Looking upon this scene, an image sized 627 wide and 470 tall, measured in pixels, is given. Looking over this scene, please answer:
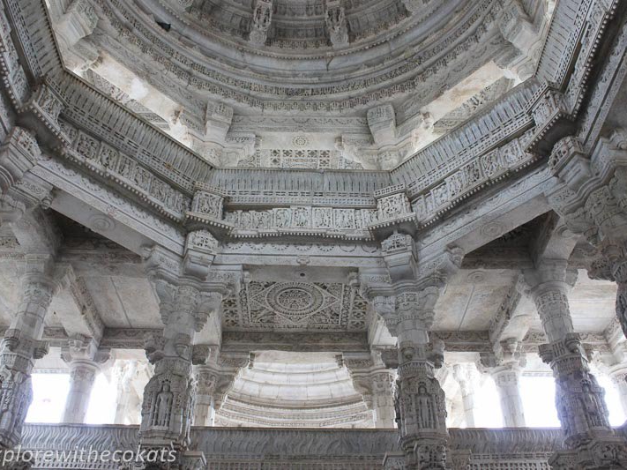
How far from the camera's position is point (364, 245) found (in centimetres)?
1027

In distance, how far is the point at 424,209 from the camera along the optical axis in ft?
33.2

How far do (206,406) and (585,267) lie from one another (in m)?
8.79

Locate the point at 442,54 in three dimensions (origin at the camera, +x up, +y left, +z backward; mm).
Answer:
(4756, -3385, -14665)

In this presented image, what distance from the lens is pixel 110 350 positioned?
541 inches

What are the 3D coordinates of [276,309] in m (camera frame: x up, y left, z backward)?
(-1.81, 0.90, -13.42)

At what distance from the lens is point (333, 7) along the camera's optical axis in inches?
678

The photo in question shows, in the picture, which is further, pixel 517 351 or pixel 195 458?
pixel 517 351

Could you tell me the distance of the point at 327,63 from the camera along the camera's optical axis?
649 inches

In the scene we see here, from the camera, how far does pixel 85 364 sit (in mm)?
13076

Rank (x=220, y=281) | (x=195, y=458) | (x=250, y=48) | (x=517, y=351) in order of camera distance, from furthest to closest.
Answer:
1. (x=250, y=48)
2. (x=517, y=351)
3. (x=220, y=281)
4. (x=195, y=458)

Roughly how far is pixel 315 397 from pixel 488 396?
5.92 metres

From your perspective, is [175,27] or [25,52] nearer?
[25,52]

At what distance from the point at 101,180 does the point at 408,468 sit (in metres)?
6.54

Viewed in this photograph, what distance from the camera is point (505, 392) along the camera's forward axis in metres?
12.8

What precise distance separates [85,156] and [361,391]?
8.56 meters

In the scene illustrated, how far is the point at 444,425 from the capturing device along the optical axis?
27.2 ft

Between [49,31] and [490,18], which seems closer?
[49,31]

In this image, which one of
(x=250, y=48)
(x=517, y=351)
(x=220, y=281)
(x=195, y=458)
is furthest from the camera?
(x=250, y=48)

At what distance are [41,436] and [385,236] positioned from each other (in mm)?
7307

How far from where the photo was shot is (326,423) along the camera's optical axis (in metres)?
18.8

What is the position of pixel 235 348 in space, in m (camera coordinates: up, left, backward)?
(-2.88, 1.99, -14.02)

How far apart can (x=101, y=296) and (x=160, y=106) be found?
17.0 feet
